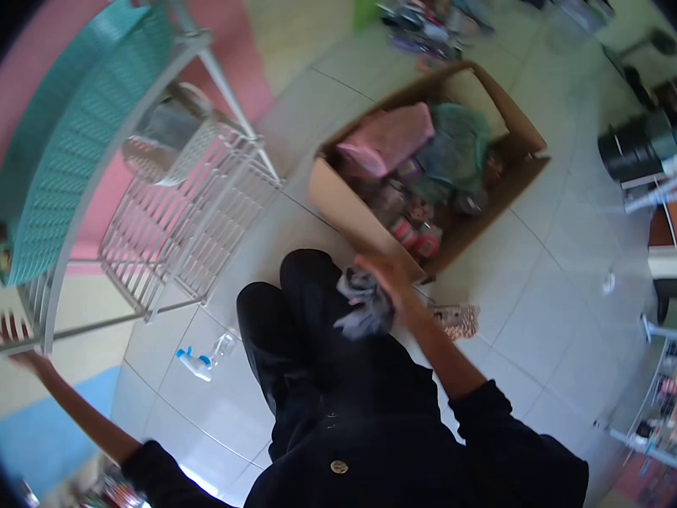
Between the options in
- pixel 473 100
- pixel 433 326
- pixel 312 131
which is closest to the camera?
pixel 433 326

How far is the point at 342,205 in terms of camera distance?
1.672 feet

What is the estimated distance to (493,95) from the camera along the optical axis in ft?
1.67

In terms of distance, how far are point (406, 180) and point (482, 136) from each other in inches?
8.89

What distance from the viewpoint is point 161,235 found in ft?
1.32

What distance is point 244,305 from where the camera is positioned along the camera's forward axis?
566 mm

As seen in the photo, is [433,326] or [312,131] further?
[312,131]

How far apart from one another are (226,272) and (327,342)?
0.36 metres

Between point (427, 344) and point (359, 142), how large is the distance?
0.38 m

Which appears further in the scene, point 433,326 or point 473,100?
point 473,100

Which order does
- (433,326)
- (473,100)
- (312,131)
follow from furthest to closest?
(312,131)
(473,100)
(433,326)

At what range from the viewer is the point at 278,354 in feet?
1.55

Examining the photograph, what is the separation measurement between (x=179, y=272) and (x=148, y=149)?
14.99 inches

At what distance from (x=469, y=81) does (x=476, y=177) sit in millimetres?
281

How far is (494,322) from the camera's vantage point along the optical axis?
70.1 cm

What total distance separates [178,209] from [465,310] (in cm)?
75.1

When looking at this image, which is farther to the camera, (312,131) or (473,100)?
(312,131)

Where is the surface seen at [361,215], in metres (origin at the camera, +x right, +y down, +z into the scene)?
(0.043, -0.073, 0.492)

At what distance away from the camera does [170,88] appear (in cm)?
30.4

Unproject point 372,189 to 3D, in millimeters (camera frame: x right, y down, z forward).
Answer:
(76, -146, 574)

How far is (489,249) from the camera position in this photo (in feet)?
2.35

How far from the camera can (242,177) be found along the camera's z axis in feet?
2.16

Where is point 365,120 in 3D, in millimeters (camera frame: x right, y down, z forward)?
(58, -294, 516)
